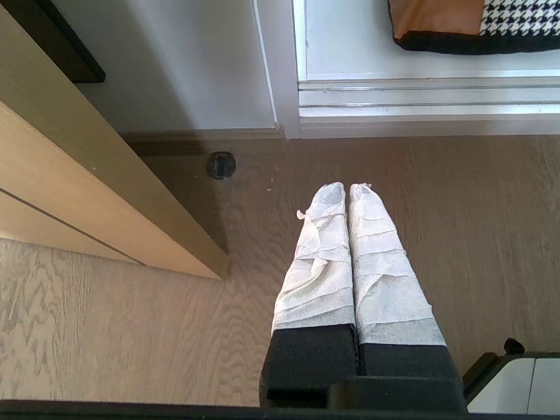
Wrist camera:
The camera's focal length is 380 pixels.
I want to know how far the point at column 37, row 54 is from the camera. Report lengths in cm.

23.4 cm.

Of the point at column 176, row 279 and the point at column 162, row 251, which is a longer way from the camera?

The point at column 176, row 279.

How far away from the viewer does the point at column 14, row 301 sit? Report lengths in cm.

76.0 cm.

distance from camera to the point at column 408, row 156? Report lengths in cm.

80.5 cm.

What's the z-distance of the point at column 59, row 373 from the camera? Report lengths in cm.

70.3 cm.

